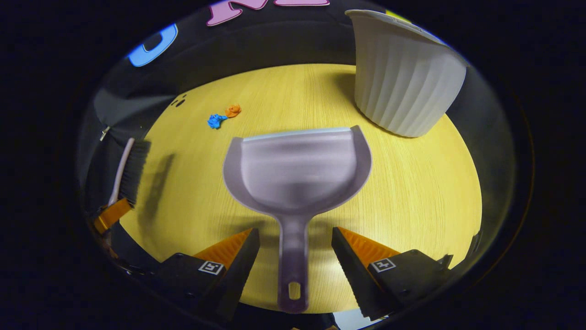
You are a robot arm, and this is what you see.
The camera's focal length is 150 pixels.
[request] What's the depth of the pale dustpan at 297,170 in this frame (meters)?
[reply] The camera is separated from the pale dustpan at 297,170 by 0.202 m.
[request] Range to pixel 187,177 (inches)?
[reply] The z-distance from the camera to pixel 187,177 is 9.0 in.
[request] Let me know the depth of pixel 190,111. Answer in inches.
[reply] From where the picture was taken, pixel 190,111 is about 13.8 in away.
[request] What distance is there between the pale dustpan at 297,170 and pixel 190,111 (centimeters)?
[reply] The 3D distance between the pale dustpan at 297,170 and pixel 190,111 comes to 42.5 cm.
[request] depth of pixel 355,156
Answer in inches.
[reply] Pixel 355,156 lies at roughly 7.7 in from the camera.
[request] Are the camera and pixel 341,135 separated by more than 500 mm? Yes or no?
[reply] No.
